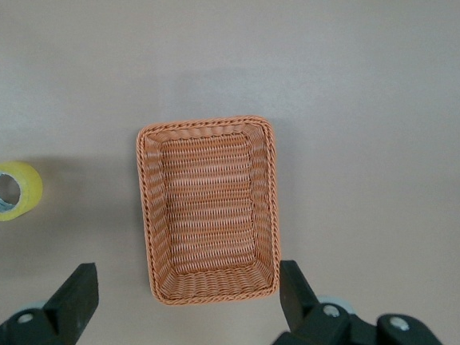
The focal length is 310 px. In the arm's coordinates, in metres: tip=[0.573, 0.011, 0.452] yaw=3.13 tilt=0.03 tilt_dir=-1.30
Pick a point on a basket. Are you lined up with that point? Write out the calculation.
Basket: at (144, 200)
Going straight down, the gripper lands at: (204, 166)
Offset right in the image ≈ -0.106 m
Offset up in the image ≈ -0.054 m
Image right, in the arm's axes = (cos(yaw), sin(yaw)) = (cos(3.13), sin(3.13)) = (-1.000, 0.012)
Image up, in the arm's axes = (-sin(yaw), cos(yaw)) = (-0.012, -1.000)
Move = offset right × image right + offset up × image up = -0.106 × (-1.000, 0.012) + (-0.054) × (-0.012, -1.000) = (0.107, 0.053) m
Target = tip + move = (0.573, 0.011) + (0.107, 0.053) = (0.680, 0.064) m
Distance to move = √(0.107² + 0.053²) = 0.119 m
Lined up (within 0.02 m)? 0.119 ≥ 0.02, so no
